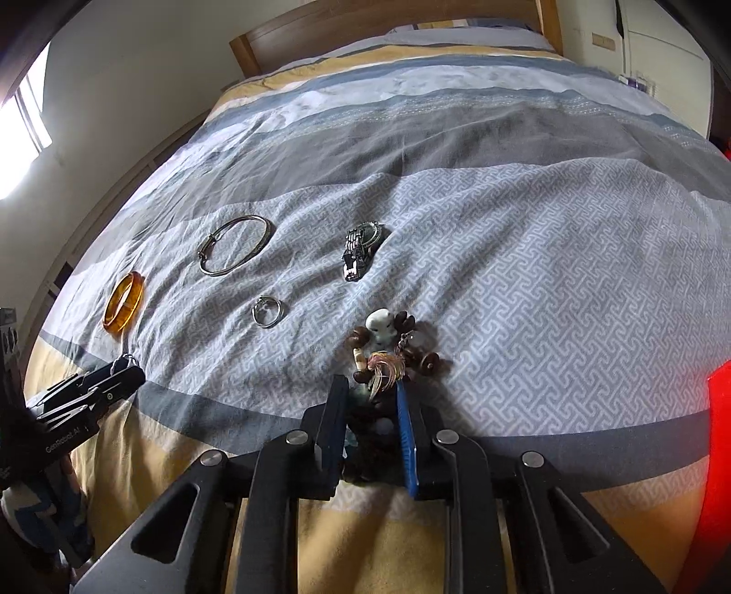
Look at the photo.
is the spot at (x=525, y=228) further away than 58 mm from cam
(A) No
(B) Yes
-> B
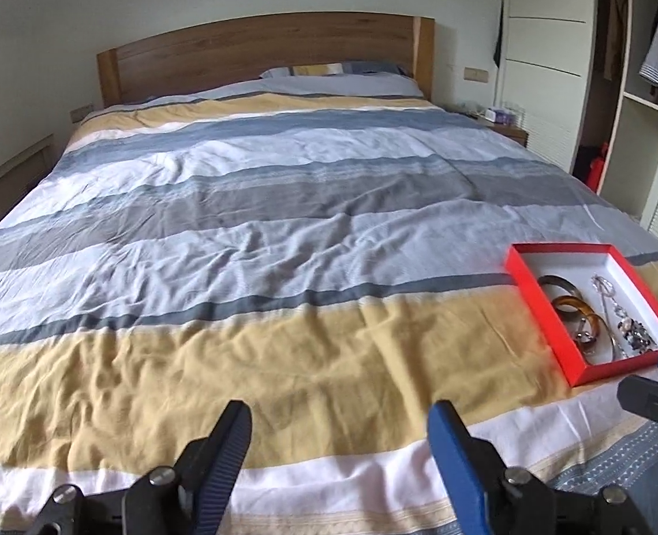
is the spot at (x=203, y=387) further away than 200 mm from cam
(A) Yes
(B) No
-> A
